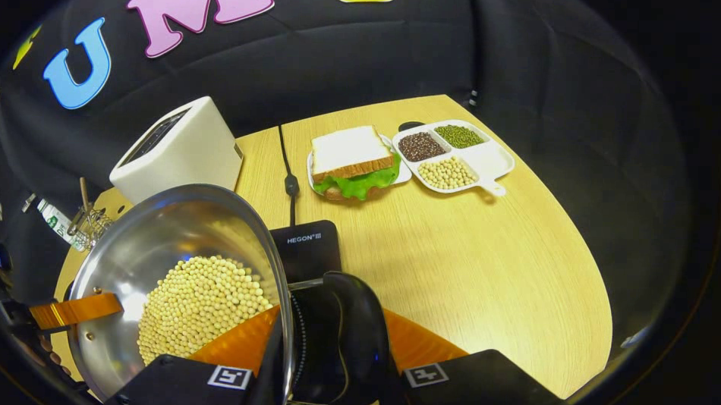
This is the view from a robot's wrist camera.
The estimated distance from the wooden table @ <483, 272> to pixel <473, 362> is 16.9 centimeters.
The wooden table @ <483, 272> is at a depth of 21.0 centimeters.
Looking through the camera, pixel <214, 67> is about 45.2 centimeters away.
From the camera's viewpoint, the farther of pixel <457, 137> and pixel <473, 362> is pixel <457, 137>.
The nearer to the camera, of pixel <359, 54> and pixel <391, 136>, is pixel <391, 136>.
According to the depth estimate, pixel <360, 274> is 23.5 centimeters from the camera.
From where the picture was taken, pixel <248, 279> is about 17.4 centimeters away.
